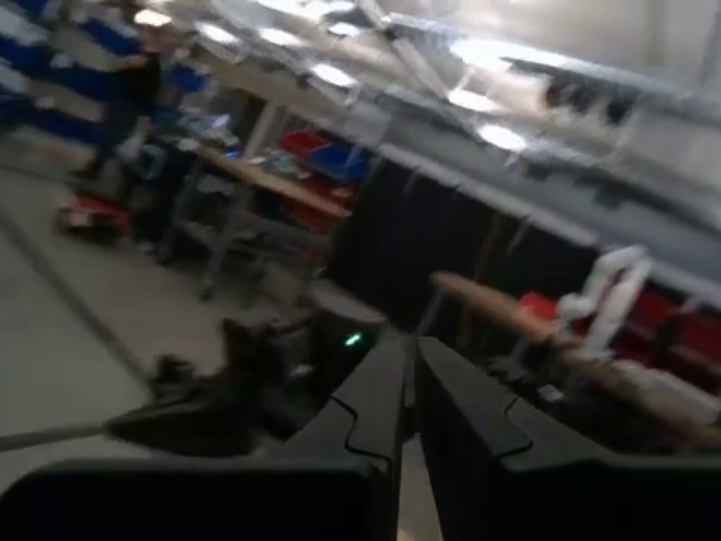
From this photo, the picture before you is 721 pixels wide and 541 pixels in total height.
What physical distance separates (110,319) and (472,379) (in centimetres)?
300.9

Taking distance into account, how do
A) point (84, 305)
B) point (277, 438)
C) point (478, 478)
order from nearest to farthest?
point (478, 478)
point (277, 438)
point (84, 305)

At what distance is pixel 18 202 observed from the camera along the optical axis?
3723 mm

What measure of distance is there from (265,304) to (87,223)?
1480mm

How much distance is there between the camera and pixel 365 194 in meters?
5.290

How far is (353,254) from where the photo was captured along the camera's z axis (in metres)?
5.262

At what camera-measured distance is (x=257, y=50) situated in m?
5.635

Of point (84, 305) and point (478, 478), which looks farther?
point (84, 305)

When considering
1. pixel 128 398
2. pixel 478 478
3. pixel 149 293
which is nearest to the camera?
pixel 478 478

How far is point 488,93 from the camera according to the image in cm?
483.2

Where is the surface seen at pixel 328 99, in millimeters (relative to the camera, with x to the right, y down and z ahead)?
(-363, -1927, 5520)

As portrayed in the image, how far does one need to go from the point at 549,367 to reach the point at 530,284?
1872mm

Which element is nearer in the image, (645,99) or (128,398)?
(128,398)

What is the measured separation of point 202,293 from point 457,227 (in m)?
2.586

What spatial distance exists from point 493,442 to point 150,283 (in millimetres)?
3746

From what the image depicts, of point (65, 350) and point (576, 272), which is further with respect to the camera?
point (576, 272)

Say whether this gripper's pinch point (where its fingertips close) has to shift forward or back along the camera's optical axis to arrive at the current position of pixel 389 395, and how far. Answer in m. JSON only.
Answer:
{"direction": "back", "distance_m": 0.034}

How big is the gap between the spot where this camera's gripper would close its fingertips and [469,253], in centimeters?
489.7

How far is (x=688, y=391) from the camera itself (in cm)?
228.7

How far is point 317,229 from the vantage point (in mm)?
4544

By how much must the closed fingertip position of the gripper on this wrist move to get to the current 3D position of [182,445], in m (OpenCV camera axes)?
(-0.136, 0.102, 0.229)

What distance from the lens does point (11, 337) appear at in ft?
7.056

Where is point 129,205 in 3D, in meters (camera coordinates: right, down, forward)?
(-1.908, -0.540, 4.051)

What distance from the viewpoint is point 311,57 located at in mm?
5529

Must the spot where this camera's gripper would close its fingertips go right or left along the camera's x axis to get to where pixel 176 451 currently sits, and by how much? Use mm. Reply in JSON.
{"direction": "left", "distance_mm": 140}

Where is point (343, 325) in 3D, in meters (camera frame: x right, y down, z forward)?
(-0.015, 0.048, 0.428)

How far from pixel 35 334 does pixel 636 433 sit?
11.606 feet
